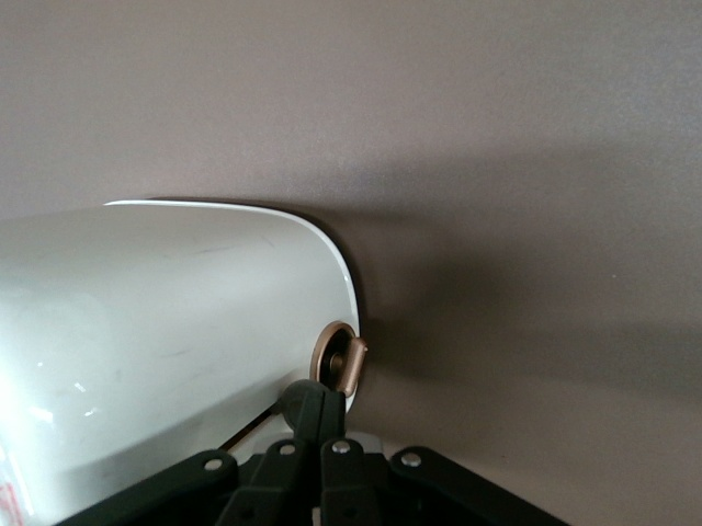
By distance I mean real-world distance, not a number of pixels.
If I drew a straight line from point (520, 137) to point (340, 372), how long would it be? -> approximately 136 millimetres
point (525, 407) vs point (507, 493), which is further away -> point (525, 407)
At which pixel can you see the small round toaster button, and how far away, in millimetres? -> (342, 362), 206 millimetres
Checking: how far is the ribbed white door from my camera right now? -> not in view
